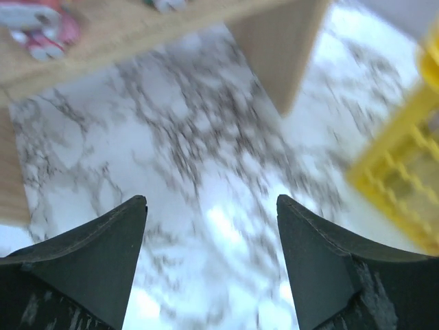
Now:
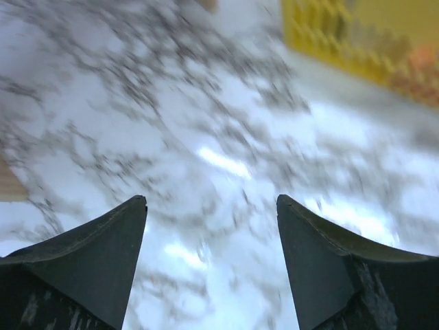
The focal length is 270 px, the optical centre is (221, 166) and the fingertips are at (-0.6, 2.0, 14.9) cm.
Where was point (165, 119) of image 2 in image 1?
[202, 202]
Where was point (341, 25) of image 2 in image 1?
[408, 189]
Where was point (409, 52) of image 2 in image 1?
out of view
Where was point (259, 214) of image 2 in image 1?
out of view
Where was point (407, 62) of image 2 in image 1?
out of view
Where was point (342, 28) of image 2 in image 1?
[408, 192]
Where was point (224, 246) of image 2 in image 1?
out of view
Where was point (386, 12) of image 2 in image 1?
out of view
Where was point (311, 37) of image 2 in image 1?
[379, 189]
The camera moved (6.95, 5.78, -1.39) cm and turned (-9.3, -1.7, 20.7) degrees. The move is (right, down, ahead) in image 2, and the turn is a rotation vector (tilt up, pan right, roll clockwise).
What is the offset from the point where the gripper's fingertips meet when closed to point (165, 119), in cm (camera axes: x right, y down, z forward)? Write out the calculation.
Match in image 1: (202, 202)
Lens distortion: small
Without the rotation = (202, 202) rotated by (9.3, 1.7, -20.7) degrees = (216, 162)
Disparity in x = 216 - 165 = 51 px
Pixels from centre = 216 - 221 = -5 px
Depth = (focal length * move right - pixels from centre * move ahead) / disparity = (270 * 6.95 - (-5) * (-1.39)) / 51 = (1876.5 - 6.95) / 51 = 1869.55 / 51 = 36.7 cm
Right of the camera = (x - centre x) * depth / focal length = (165 - 221) * 36.7 / 270 = -7.6 cm
Down from the camera = (y - centre y) * depth / focal length = (119 - 166) * 36.7 / 270 = -6.4 cm
Offset = (right, down, depth) - fingertips = (-7.6, -6.4, 36.7) - (-0.6, 2.0, 14.9) = (-7.0, -8.4, 21.8) cm
Would the fingertips close on that exact spot? no
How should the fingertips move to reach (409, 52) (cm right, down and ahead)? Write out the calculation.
Match in image 1: out of view, so can't triangulate
Estimated depth: about 25.5 cm
Right of the camera: about 18.1 cm
Down from the camera: about -10.9 cm
Offset = (right, down, depth) - fingertips = (18.1, -10.9, 25.5) - (-0.6, 2.0, 14.9) = (18.7, -12.9, 10.6) cm
Would the fingertips close on that exact spot? no
